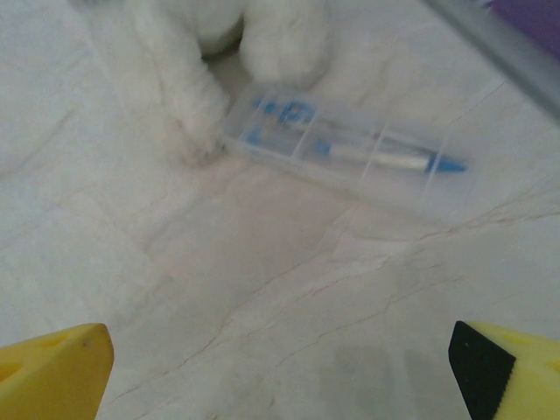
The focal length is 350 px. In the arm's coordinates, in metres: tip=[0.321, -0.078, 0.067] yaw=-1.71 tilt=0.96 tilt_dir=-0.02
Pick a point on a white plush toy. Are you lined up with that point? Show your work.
White plush toy: at (201, 70)
Going straight down, the gripper lands at: (304, 358)
Error right in the picture ≈ -0.041 m
Error up in the picture ≈ 0.130 m
Picture right, in the arm's axes = (cos(yaw), sin(yaw)) = (cos(-1.71), sin(-1.71)) = (-0.139, -0.990)
Picture up, in the arm's axes = (-sin(yaw), cos(yaw)) = (0.990, -0.139)
Move = error right × picture right + error up × picture up = -0.041 × (-0.139, -0.990) + 0.130 × (0.990, -0.139) = (0.134, 0.023) m
Goal = tip + move = (0.321, -0.078) + (0.134, 0.023) = (0.455, -0.055) m
Length of the move = √(0.134² + 0.023²) = 0.136 m
Lined up (within 0.02 m)? 0.136 ≥ 0.02, so no
